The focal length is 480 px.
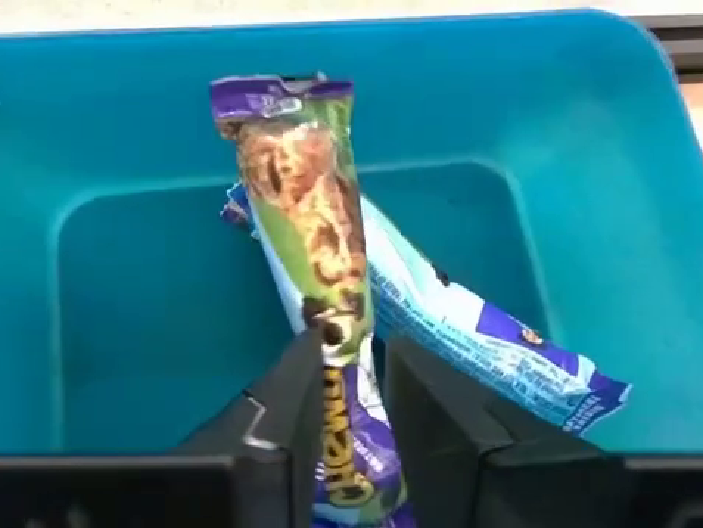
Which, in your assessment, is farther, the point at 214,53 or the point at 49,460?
the point at 214,53

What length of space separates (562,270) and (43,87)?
16.6cm

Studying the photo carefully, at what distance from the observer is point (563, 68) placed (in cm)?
14.2

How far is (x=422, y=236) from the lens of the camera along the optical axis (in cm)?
17.9

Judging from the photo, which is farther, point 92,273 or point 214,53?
point 92,273

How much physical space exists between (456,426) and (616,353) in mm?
110

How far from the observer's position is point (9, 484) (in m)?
0.032

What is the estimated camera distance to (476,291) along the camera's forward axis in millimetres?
176

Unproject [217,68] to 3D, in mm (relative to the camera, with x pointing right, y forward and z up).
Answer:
(-35, 122, 51)

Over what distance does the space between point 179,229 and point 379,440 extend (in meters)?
0.102

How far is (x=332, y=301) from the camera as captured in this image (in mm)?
105

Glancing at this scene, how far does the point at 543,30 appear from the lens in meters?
0.130

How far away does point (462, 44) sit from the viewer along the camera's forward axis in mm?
131

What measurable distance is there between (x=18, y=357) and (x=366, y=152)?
128 millimetres

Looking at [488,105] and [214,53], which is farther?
[488,105]

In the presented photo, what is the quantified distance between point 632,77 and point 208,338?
0.480 feet

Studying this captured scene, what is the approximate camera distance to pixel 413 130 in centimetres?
16.5

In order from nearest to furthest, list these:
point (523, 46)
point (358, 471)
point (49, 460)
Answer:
point (49, 460), point (358, 471), point (523, 46)

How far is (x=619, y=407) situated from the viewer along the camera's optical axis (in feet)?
0.492

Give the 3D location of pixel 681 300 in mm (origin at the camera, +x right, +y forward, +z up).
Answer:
(87, 132, -10)

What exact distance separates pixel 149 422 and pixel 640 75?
0.568 ft

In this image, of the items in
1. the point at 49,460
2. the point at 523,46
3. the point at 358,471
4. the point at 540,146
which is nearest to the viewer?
the point at 49,460

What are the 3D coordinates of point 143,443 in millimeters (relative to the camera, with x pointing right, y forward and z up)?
(-64, 142, -56)
